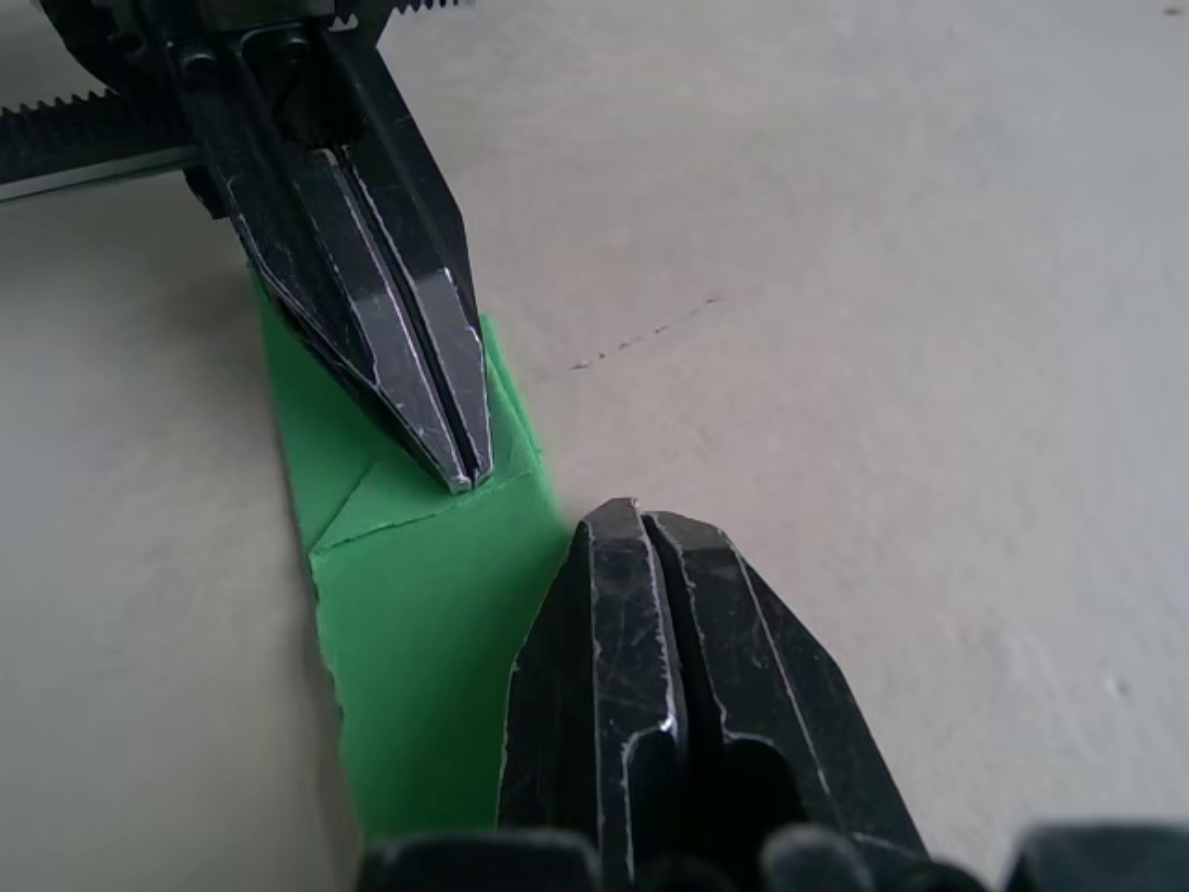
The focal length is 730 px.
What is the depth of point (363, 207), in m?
0.11
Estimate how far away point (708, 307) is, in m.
0.14
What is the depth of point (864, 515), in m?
0.11
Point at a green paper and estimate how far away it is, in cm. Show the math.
Location: (431, 580)
Edges: (313, 575), (563, 524)
Apparent size = √((563 - 313)² + (575 - 524)²) = 255 px
Real size ≈ 3.6 cm
Distance = focal length · real size / apparent size = 730 · 3.6 / 255 = 10.3 cm
